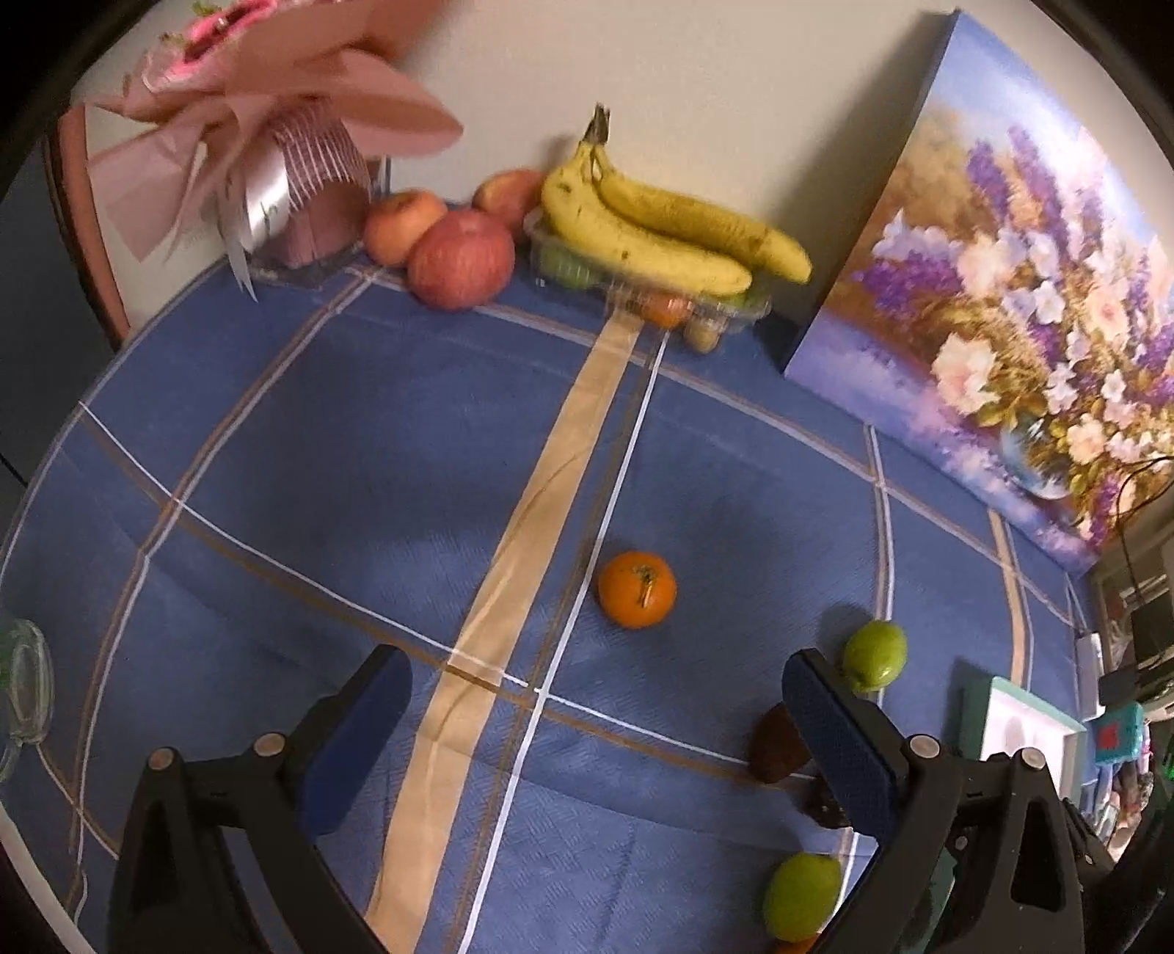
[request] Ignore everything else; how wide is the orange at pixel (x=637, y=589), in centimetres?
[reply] about 3.7 centimetres
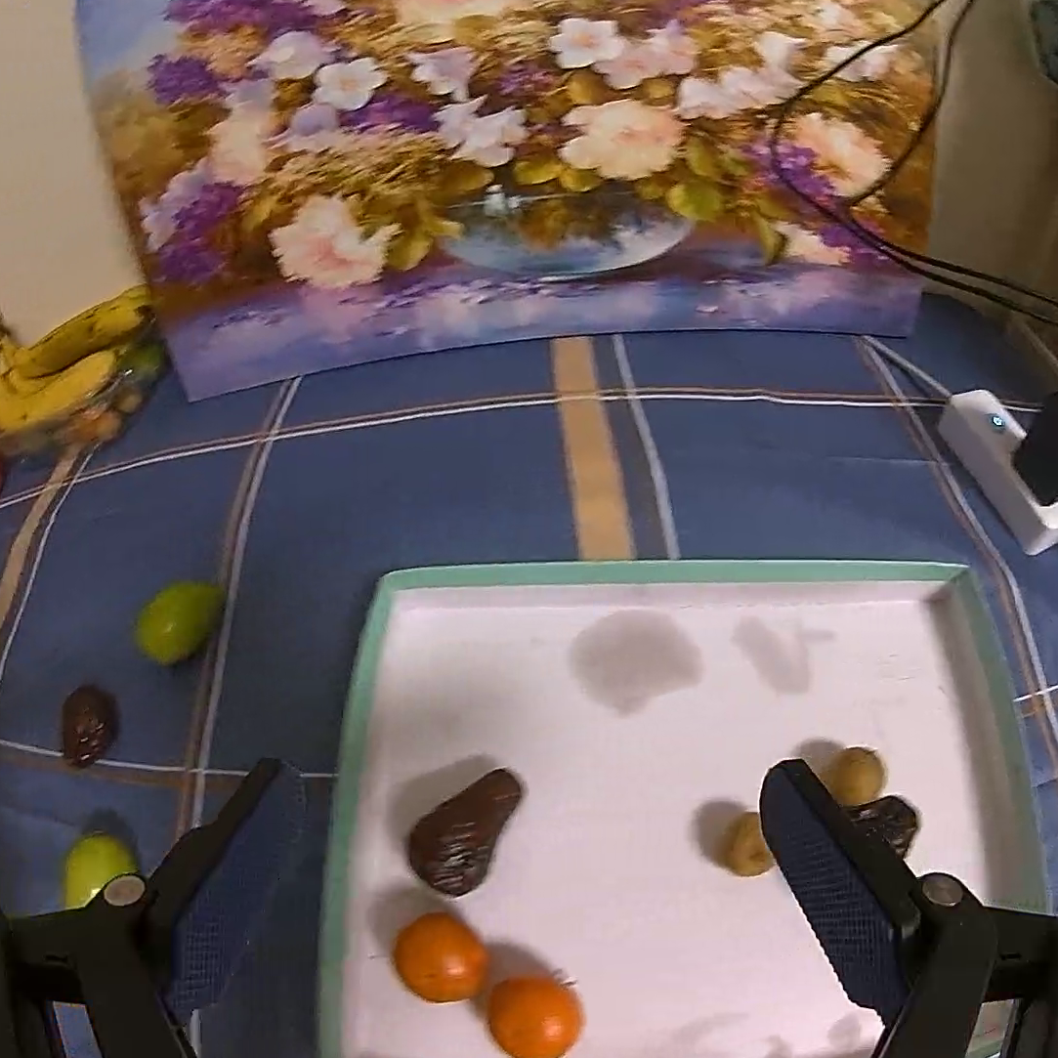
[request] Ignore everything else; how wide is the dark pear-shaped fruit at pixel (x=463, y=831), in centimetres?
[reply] about 2.7 centimetres
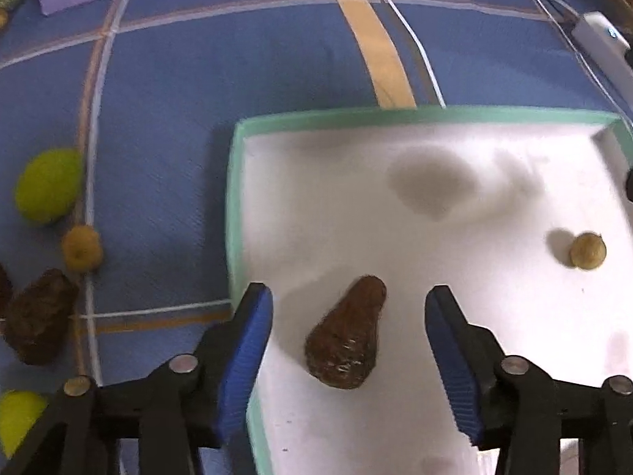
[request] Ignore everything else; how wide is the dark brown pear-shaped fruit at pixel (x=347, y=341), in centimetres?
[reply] about 2.8 centimetres
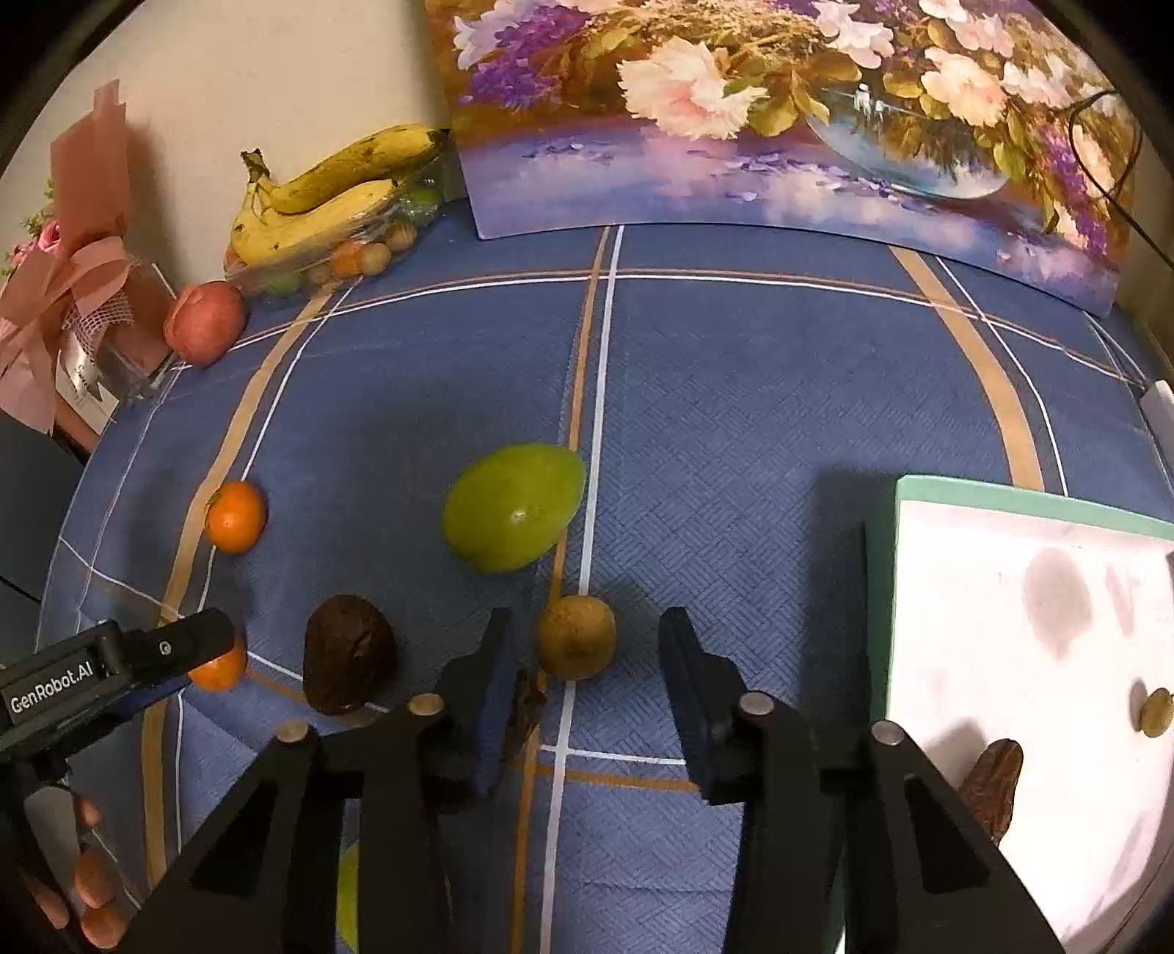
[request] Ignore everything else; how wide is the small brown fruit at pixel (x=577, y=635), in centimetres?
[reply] about 2.3 centimetres
